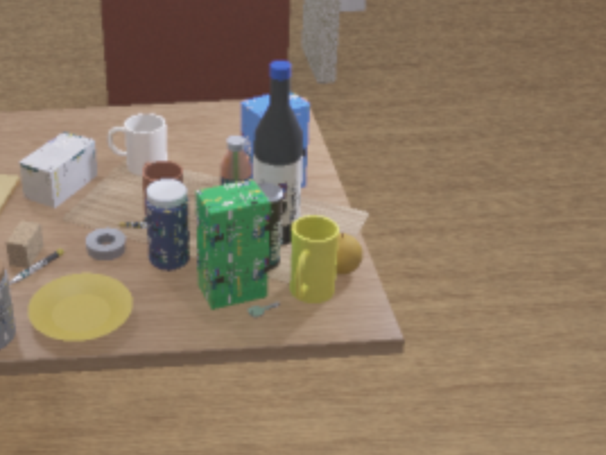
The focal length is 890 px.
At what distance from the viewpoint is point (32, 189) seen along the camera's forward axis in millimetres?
1513

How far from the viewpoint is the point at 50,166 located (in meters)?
1.486

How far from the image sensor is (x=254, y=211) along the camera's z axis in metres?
1.251

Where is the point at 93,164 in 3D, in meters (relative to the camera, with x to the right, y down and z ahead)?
(-0.380, -0.114, 1.588)

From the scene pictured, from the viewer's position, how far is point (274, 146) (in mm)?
1352

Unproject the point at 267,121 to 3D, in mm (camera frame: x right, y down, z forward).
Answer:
(-54, -161, 1349)

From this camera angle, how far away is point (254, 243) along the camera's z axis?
4.205 ft

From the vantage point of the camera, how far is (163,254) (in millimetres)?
1361

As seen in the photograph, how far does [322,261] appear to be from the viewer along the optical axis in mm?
1302

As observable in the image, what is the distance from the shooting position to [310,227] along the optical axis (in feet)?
4.407

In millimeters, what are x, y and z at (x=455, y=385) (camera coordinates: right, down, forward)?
(380, 402, 2432)

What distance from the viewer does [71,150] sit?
1.534 m
